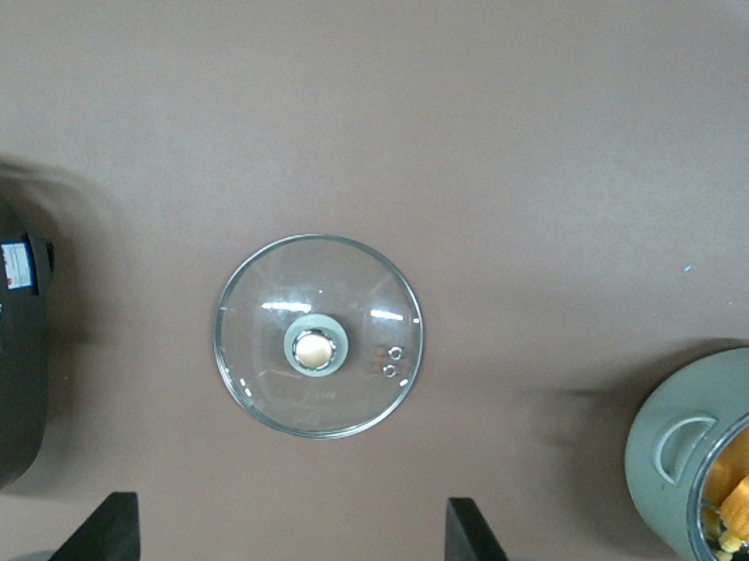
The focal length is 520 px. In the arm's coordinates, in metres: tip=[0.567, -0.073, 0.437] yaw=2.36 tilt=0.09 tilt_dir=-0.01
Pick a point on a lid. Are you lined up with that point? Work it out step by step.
Lid: pixel (319, 323)
Spot straight below the gripper: (341, 328)
Gap right in the image ≈ -0.023 m
Gap up in the image ≈ 0.006 m
Image right, in the arm's axes = (cos(yaw), sin(yaw)) = (cos(2.36), sin(2.36)) = (-0.710, 0.704)
Image up, in the arm's axes = (-sin(yaw), cos(yaw)) = (-0.704, -0.710)
Move = gap right × image right + gap up × image up = -0.023 × (-0.710, 0.704) + 0.006 × (-0.704, -0.710) = (0.012, -0.020) m
Goal = tip + move = (0.567, -0.073) + (0.012, -0.020) = (0.579, -0.093) m
Distance to move = √(0.012² + (-0.020)²) = 0.023 m
Lined up (within 0.02 m)? 0.023 ≥ 0.02, so no
